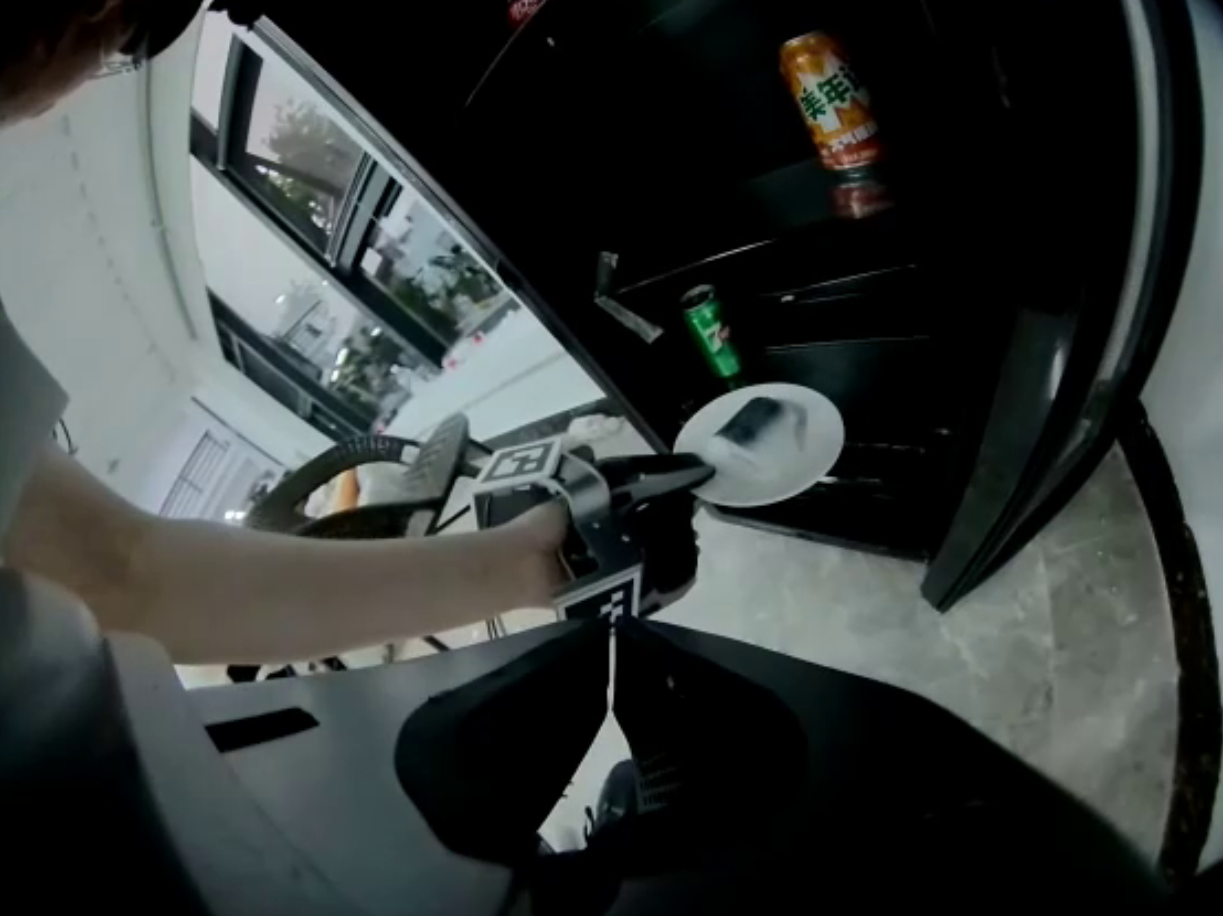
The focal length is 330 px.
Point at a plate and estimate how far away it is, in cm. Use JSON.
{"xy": [800, 446], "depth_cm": 25.2}
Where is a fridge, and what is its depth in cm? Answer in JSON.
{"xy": [603, 208], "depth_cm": 29.5}
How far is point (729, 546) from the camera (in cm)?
56.6
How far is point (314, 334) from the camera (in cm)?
156.2
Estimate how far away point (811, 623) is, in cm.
41.5
